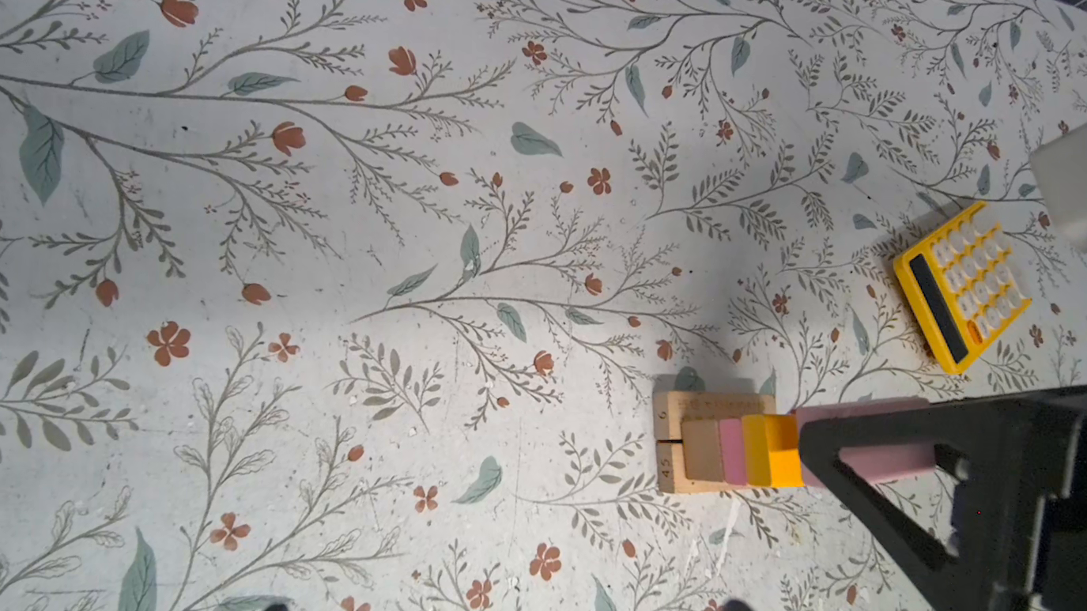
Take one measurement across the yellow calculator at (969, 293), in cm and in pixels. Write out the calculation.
Physical span ≈ 9.0 cm
Edge pixels: (929, 235), (999, 336)
Span in pixels = √((999 - 929)² + (336 - 235)²) = 123 px
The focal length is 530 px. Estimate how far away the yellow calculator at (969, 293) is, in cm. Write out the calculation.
Depth = focal length × physical span / span in pixels = 530 × 9.0 / 123 = 38.8 cm
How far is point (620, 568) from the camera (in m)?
0.280
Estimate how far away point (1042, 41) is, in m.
0.511
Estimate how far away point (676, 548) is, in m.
0.292
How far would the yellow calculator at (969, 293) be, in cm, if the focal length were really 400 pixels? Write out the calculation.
Depth = focal length × physical span / span in pixels = 400 × 9.0 / 123 = 29.3 cm
